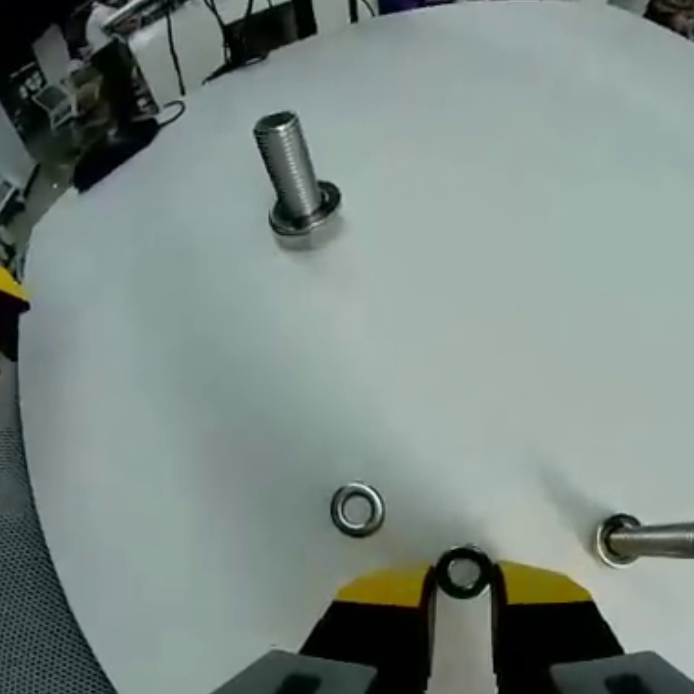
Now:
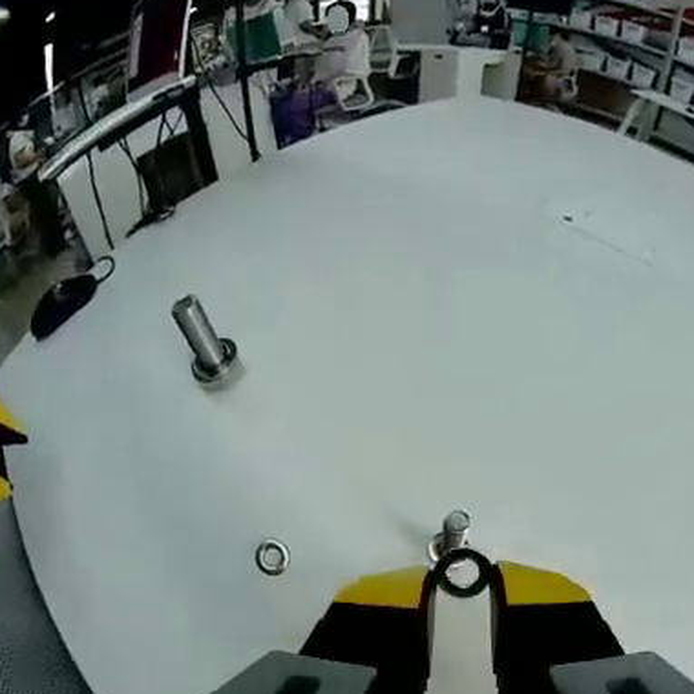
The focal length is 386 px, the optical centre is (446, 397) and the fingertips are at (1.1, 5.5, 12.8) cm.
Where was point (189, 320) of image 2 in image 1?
[278, 144]
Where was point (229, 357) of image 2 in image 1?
[327, 206]
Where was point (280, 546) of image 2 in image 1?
[372, 495]
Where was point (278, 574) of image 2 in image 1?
[364, 536]
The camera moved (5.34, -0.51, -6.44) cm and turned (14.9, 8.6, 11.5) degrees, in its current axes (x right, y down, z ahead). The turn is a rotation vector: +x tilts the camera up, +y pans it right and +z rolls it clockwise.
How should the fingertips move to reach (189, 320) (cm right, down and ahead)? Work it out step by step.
Match in image 1: (278, 144)
Lens distortion: too large to triangulate
Depth ≈ 19.1 cm
Right of the camera ≈ -15.4 cm
Down from the camera ≈ -4.6 cm
From the fingertips = (right, down, depth) - fingertips = (-15.4, -4.6, 19.1) - (1.1, 5.5, 12.8) = (-16.5, -10.1, 6.3) cm
Is that point where the fingertips would close? no
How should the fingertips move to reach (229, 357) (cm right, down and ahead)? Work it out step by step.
Match in image 1: (327, 206)
Lens distortion: too large to triangulate
Depth ≈ 22.9 cm
Right of the camera ≈ -14.6 cm
Down from the camera ≈ -2.7 cm
From the fingertips = (right, down, depth) - fingertips = (-14.6, -2.7, 22.9) - (1.1, 5.5, 12.8) = (-15.7, -8.2, 10.1) cm
Is that point where the fingertips would close? no
